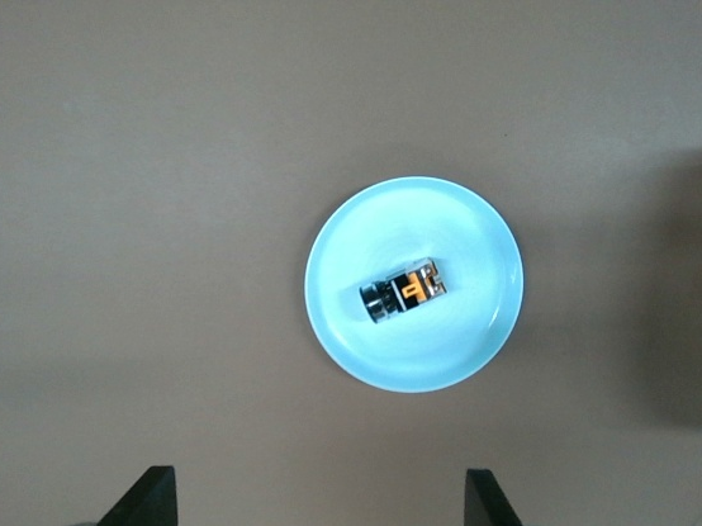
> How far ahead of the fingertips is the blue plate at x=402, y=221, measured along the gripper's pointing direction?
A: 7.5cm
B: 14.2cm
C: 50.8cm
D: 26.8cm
D
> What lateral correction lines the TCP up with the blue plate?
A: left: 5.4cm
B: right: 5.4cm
B
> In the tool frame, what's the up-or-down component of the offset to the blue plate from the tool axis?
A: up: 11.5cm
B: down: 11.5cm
A
